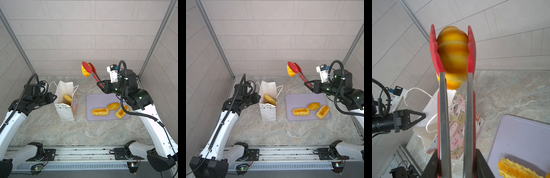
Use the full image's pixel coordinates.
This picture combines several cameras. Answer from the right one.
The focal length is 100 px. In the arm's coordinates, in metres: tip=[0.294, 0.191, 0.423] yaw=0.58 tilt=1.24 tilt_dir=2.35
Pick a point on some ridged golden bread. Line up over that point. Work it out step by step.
Ridged golden bread: at (453, 51)
Going straight down, the gripper lands at: (455, 155)
Error right in the picture ≈ 0.022 m
Error up in the picture ≈ 0.093 m
Picture right, in the arm's axes = (cos(yaw), sin(yaw)) = (cos(0.58), sin(0.58)) = (0.836, 0.548)
Picture up, in the arm's axes = (-sin(yaw), cos(yaw)) = (-0.548, 0.836)
Move = error right × picture right + error up × picture up = 0.022 × (0.836, 0.548) + 0.093 × (-0.548, 0.836) = (-0.033, 0.090) m
Goal = tip + move = (0.294, 0.191) + (-0.033, 0.090) = (0.261, 0.281) m
Length of the move = √((-0.033)² + 0.090²) = 0.096 m
Already lined up (within 0.02 m)? 0.096 ≥ 0.02, so no
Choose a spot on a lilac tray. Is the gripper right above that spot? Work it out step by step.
Lilac tray: at (537, 140)
Going straight down, the gripper lands at: (455, 155)
Error right in the picture ≈ 0.125 m
Error up in the picture ≈ 0.109 m
Picture right, in the arm's axes = (cos(yaw), sin(yaw)) = (cos(0.58), sin(0.58)) = (0.836, 0.548)
Picture up, in the arm's axes = (-sin(yaw), cos(yaw)) = (-0.548, 0.836)
Move = error right × picture right + error up × picture up = 0.125 × (0.836, 0.548) + 0.109 × (-0.548, 0.836) = (0.045, 0.160) m
Goal = tip + move = (0.294, 0.191) + (0.045, 0.160) = (0.339, 0.351) m
Length of the move = √(0.045² + 0.160²) = 0.166 m
Lined up (within 0.02 m)? 0.166 ≥ 0.02, so no
